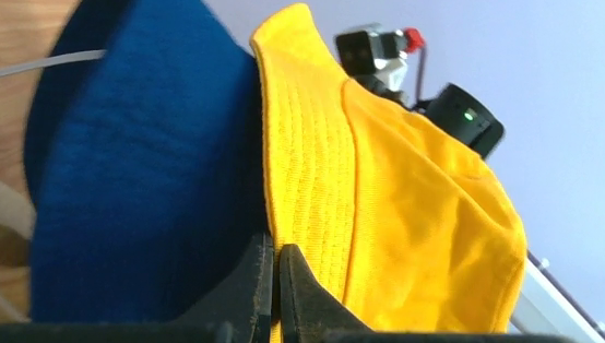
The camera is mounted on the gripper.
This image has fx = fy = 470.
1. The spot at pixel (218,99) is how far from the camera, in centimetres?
14.5 centimetres
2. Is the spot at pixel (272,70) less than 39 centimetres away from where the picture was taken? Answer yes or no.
yes
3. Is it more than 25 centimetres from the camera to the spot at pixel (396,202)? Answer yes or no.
no
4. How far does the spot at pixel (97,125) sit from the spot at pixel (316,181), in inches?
2.7 inches
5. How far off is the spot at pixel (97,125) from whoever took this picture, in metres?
0.121 metres
